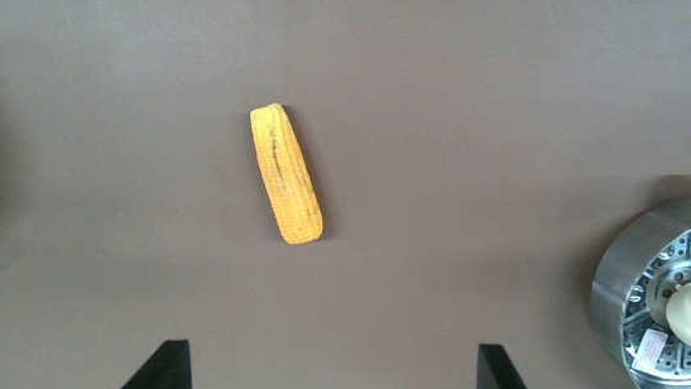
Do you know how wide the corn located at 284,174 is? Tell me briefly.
The corn located at 284,174: about 4.7 centimetres.

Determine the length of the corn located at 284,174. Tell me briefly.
14.9 centimetres end to end.

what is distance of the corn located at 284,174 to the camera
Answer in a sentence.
That's 51.4 centimetres.

